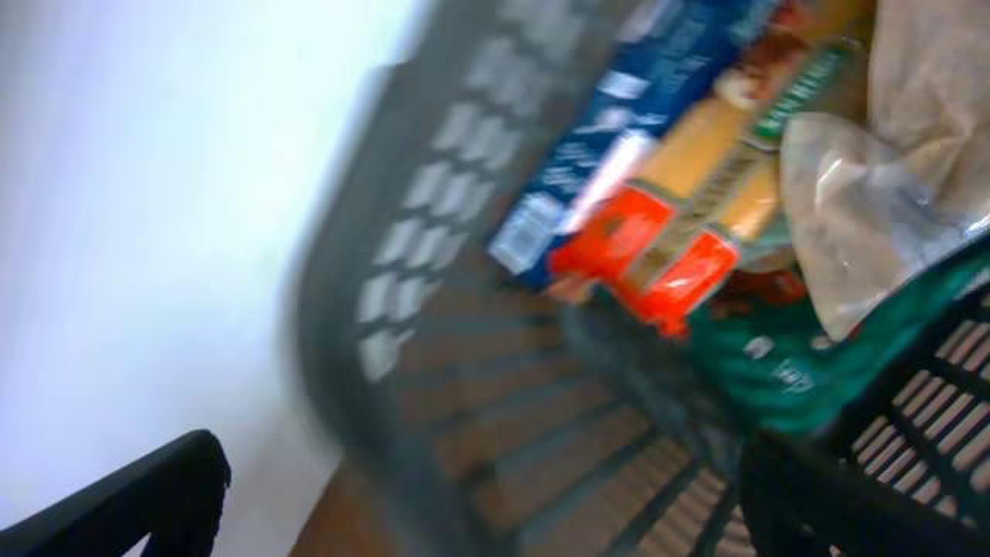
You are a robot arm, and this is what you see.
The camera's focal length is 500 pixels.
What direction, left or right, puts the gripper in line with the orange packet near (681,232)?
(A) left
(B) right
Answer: B
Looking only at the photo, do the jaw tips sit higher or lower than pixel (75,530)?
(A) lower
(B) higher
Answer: B
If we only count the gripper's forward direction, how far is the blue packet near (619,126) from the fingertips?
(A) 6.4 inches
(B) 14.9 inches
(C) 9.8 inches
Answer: C
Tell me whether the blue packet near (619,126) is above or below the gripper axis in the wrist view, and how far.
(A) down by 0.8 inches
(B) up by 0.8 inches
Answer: B
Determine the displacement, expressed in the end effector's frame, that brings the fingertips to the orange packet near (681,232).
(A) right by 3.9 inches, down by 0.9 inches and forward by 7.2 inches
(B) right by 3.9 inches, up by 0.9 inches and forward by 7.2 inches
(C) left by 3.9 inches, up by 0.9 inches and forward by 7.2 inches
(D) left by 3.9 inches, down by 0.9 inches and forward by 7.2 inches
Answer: A
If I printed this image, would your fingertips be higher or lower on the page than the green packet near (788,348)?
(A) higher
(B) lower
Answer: B
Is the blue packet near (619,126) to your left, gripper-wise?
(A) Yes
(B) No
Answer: B
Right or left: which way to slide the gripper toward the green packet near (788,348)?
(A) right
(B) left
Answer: A
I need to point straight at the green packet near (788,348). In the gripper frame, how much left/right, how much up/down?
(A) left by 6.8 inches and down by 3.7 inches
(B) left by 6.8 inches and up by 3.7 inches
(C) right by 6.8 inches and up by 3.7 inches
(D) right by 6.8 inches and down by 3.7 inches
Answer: D
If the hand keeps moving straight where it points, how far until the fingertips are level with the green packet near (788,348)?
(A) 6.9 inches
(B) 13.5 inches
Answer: A
